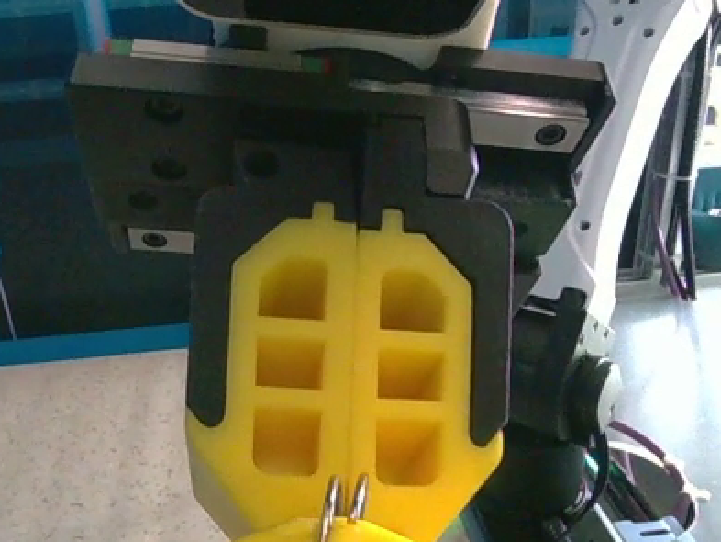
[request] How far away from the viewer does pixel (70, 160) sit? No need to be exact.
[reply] About 25 inches from the camera.
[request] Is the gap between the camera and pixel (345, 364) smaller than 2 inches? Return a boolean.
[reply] false
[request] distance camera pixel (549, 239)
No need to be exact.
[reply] Estimated at 6 inches.
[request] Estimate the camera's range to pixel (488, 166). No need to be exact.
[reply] About 6 inches from the camera.
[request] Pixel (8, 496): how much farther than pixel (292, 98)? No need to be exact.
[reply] It's 14 inches deeper.
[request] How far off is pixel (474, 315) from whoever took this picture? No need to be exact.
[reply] That's 5 inches.
